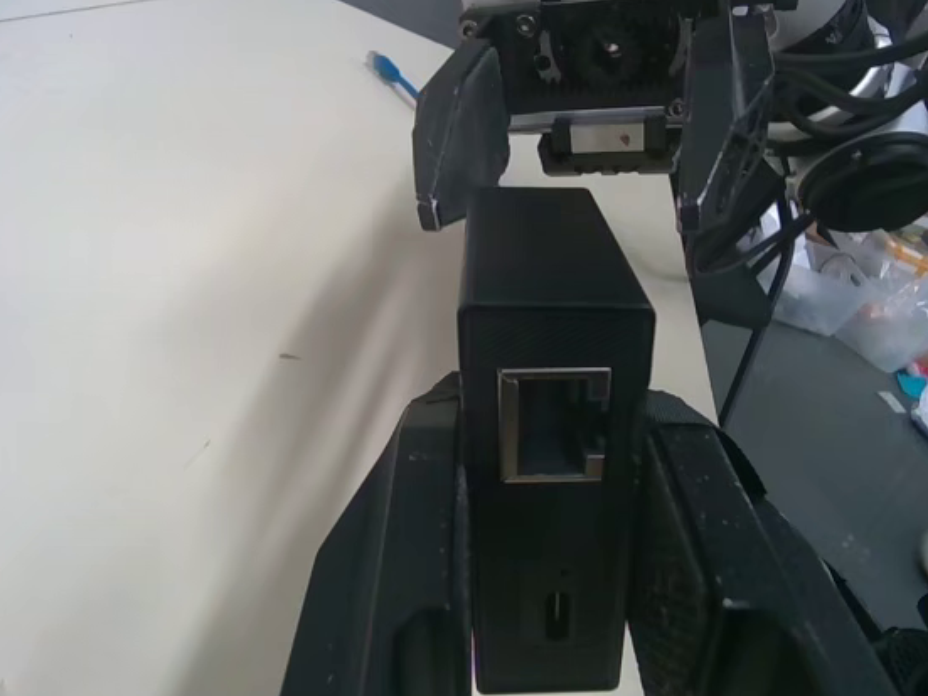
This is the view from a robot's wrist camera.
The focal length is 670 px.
Query: For a 0.008 m opening, is the small black box at pixel (556, 319) narrow enough?
Result: nope
Query: Sanity check: how long is the small black box at pixel (556, 319) really in metres?
Result: 0.074
